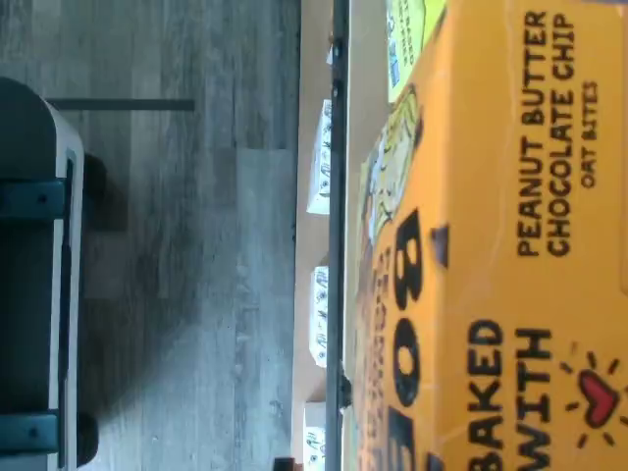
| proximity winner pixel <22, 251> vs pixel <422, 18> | pixel <422, 18> |
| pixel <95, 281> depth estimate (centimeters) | 95.0 |
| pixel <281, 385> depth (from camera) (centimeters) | 94.9 |
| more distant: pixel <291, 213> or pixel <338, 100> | pixel <291, 213> |
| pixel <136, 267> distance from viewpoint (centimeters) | 95.6 |
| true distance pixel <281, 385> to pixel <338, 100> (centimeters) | 73.2 |
